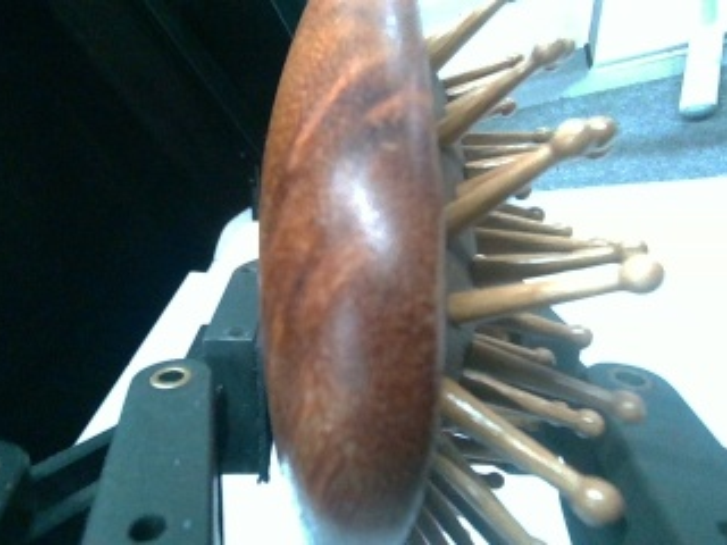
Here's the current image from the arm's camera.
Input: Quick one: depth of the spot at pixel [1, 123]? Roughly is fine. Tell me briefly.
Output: I'd say 91 cm.
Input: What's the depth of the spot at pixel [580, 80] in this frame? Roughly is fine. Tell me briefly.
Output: 153 cm from the camera.
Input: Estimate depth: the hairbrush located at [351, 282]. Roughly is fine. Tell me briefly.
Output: Roughly 5 cm.
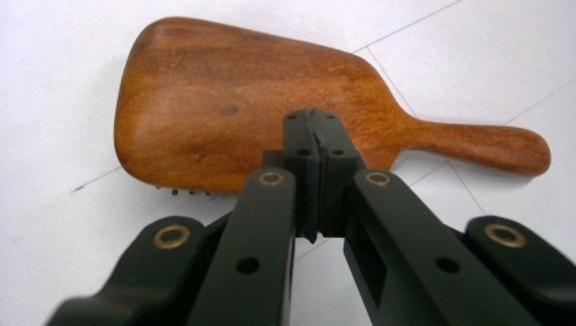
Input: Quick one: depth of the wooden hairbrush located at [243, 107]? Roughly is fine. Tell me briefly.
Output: I'd say 13 cm.
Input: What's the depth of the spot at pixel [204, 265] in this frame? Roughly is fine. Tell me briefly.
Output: 6 cm from the camera.
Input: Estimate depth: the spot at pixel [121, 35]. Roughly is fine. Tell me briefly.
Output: Roughly 18 cm.
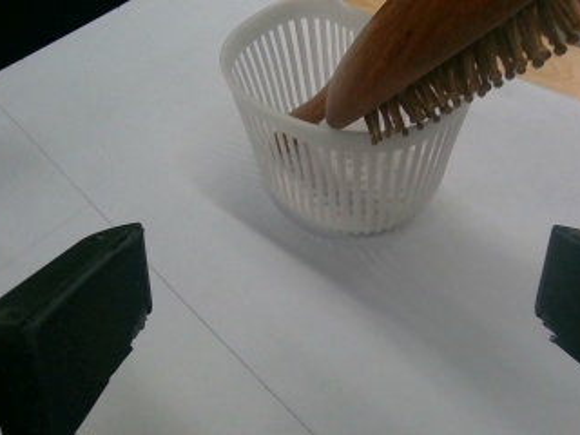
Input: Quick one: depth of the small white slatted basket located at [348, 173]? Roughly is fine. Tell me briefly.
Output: I'd say 20 cm.
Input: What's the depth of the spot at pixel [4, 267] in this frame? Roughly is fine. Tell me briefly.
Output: 28 cm from the camera.
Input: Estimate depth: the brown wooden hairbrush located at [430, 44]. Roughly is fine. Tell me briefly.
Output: Roughly 11 cm.
